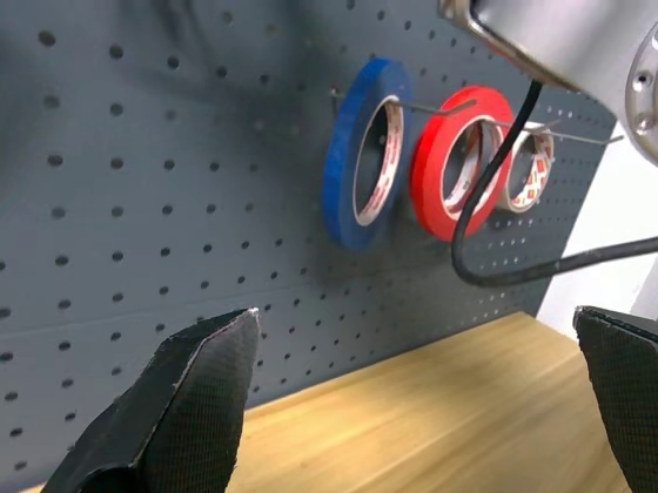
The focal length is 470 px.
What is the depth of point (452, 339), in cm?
50.2
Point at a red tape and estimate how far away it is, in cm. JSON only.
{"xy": [437, 216], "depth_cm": 36.0}
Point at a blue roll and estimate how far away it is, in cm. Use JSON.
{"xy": [382, 82], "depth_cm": 27.8}
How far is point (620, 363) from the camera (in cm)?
8.6
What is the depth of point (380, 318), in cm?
44.4
